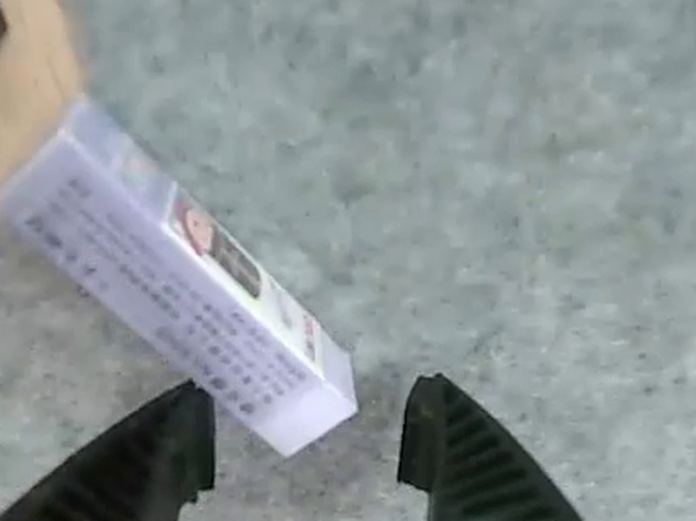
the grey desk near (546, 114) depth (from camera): 112 mm
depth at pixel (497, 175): 116 mm
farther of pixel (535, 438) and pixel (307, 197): pixel (535, 438)
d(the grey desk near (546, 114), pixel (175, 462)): 74 mm
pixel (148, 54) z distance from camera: 105 mm
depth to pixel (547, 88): 110 mm
